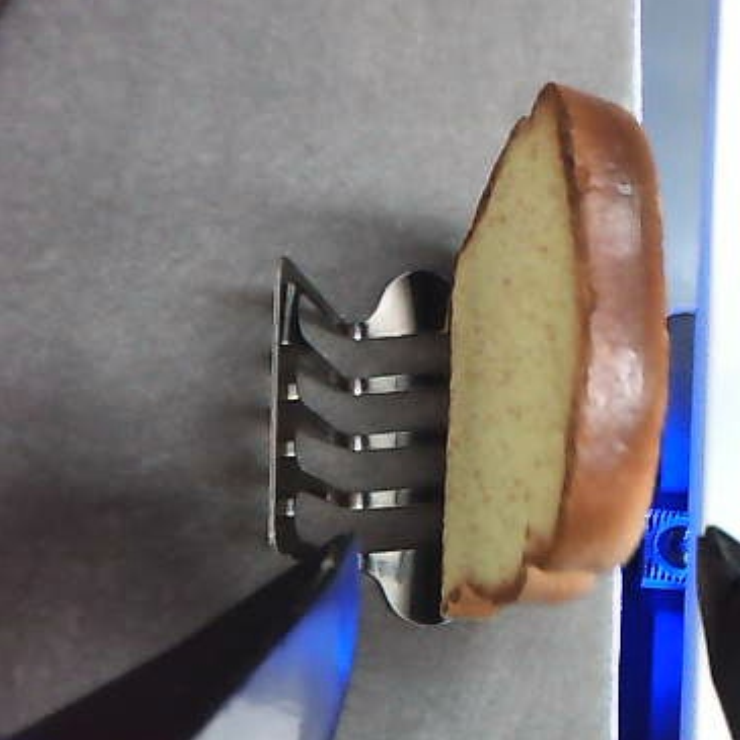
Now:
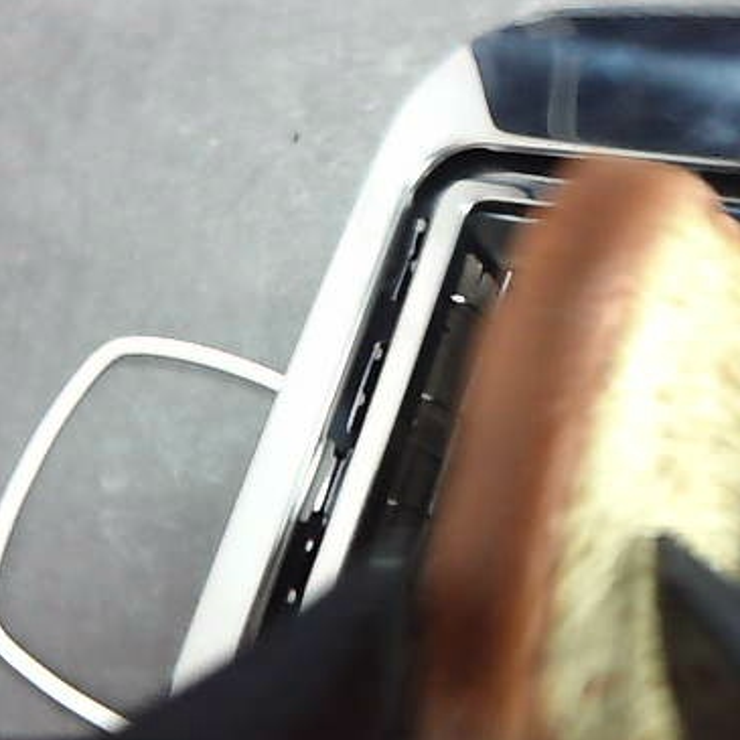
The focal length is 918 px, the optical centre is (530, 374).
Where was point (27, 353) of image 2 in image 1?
out of view
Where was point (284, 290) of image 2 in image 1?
out of view
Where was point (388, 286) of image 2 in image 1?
out of view
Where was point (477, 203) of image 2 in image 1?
out of view
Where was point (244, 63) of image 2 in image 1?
out of view
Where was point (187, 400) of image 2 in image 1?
out of view
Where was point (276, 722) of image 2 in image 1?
on the gripper
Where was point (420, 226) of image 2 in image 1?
out of view
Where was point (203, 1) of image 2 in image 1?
out of view
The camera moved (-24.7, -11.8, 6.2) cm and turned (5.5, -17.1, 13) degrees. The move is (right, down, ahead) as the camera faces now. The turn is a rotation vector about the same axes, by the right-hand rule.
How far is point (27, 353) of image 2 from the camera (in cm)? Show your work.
Match in image 1: out of view, so can't triangulate
Depth ≈ 48.5 cm
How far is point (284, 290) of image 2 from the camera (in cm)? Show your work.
Match in image 1: out of view, so can't triangulate
Depth ≈ 45.0 cm
